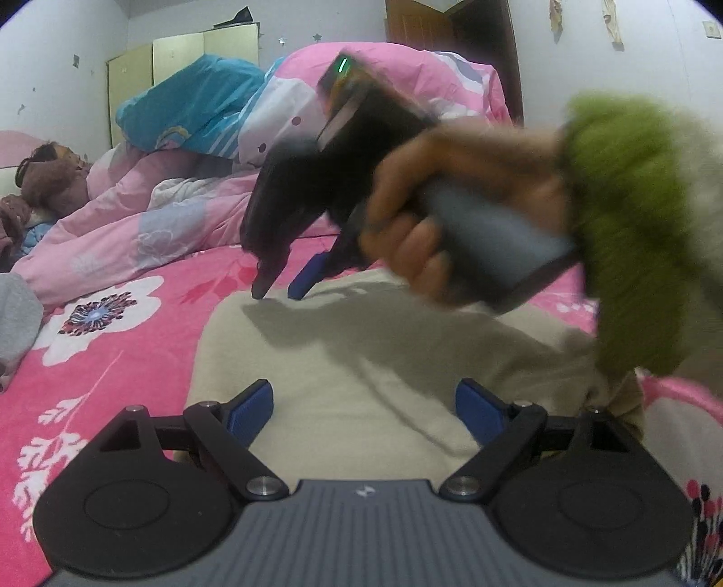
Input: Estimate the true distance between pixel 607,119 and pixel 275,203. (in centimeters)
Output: Around 18.0 centimeters.
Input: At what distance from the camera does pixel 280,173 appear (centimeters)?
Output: It's about 18.1 centimeters away.
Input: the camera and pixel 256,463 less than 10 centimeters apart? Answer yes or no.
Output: Yes.
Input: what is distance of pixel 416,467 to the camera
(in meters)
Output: 0.118 meters, roughly.
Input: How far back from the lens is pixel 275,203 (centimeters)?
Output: It's roughly 19.3 centimeters from the lens.
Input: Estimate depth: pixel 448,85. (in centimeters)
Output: It's roughly 66.0 centimeters from the lens.
